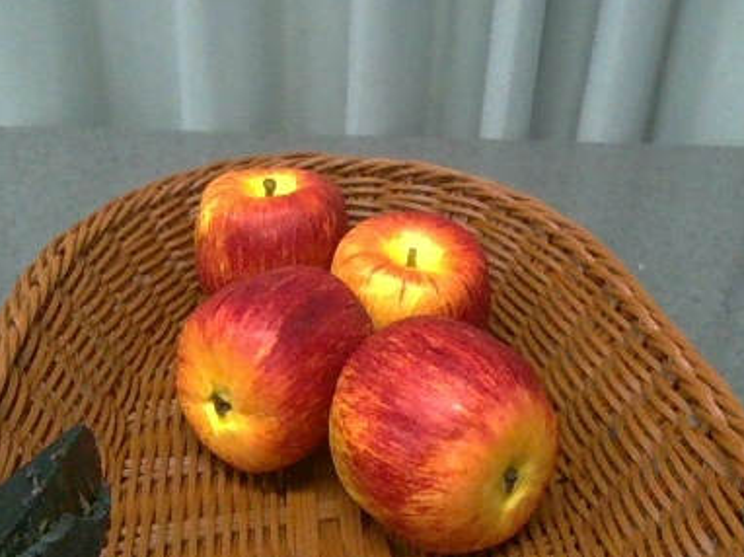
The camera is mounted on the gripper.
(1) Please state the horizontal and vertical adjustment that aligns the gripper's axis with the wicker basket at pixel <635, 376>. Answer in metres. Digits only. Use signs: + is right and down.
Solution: (+0.095, +0.100)
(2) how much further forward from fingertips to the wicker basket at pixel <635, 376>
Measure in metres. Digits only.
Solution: 0.141
